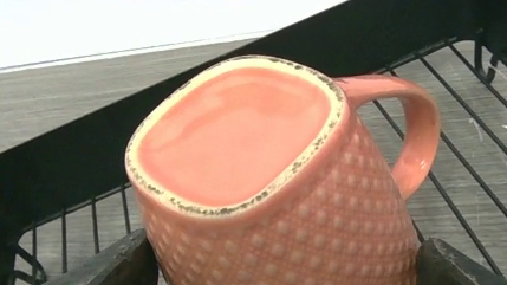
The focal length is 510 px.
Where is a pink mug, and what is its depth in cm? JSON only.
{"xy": [273, 193], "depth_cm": 10.3}
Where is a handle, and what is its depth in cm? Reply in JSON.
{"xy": [366, 88], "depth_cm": 14.0}
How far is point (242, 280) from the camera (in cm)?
11.1
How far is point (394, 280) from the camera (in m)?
0.129
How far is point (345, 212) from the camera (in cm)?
11.3
